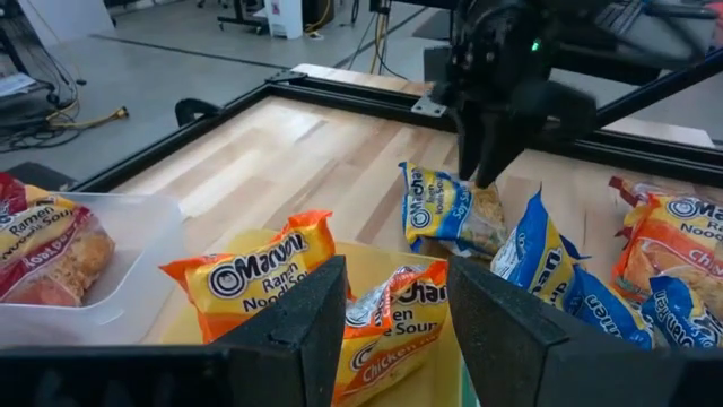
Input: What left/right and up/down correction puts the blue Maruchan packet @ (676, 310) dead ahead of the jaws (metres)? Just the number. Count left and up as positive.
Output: (-0.170, -0.072)
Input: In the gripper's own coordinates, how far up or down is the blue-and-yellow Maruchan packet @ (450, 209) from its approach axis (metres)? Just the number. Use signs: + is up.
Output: -0.074
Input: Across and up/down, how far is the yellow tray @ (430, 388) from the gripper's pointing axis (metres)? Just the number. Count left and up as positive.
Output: (-0.038, -0.159)
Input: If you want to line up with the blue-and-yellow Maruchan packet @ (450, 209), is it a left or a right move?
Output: right
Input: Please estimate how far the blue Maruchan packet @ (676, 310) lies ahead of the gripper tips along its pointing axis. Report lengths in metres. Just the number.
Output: 0.081
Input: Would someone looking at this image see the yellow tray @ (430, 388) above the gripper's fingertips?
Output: no
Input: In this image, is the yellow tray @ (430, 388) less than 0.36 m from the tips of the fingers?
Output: yes
